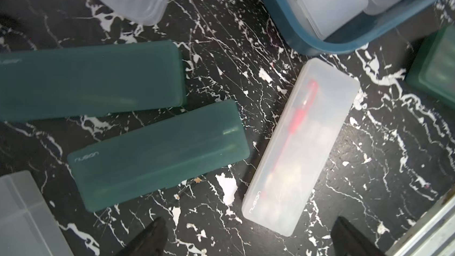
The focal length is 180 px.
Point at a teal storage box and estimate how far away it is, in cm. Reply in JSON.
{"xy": [143, 161], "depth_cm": 20.3}
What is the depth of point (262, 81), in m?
0.232
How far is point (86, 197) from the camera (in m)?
0.202
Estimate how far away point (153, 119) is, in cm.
22.5
